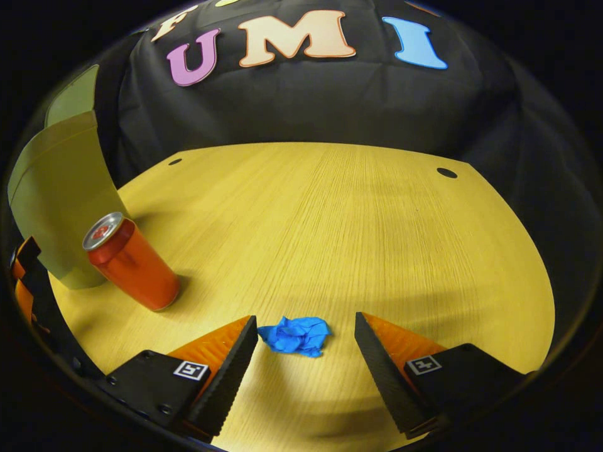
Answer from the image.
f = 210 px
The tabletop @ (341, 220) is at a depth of 30 cm.
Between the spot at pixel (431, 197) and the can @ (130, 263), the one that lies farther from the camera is the spot at pixel (431, 197).
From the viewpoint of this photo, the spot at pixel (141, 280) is 14 cm away.
